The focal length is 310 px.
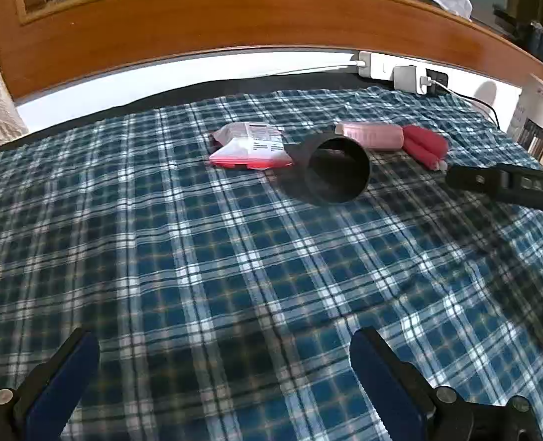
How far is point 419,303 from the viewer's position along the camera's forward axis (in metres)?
0.171

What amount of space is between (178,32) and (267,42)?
12.2cm

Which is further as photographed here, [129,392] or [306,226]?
[306,226]

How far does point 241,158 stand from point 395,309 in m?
0.158

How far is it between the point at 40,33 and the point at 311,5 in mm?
359

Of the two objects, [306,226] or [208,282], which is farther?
[306,226]

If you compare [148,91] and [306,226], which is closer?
[306,226]

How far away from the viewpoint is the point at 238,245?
0.196 metres

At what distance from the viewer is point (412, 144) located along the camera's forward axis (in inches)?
11.42

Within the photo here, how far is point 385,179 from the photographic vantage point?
0.262 meters

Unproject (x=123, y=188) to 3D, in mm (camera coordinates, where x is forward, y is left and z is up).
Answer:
(231, 120, 28)

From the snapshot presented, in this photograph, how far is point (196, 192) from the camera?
0.231m

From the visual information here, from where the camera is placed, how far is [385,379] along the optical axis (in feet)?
0.274

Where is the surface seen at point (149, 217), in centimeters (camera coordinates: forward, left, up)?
(20.9, 8.7, 0.3)

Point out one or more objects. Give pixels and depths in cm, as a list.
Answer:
- pink roll [372,136]: 28.2 cm
- blue plaid cloth [200,249]: 19.1 cm
- black funnel [334,174]: 22.7 cm
- white power strip [374,65]: 42.3 cm

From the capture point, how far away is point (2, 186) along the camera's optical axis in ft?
0.761

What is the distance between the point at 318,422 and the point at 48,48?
45.0 centimetres

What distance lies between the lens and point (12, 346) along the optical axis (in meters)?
0.124
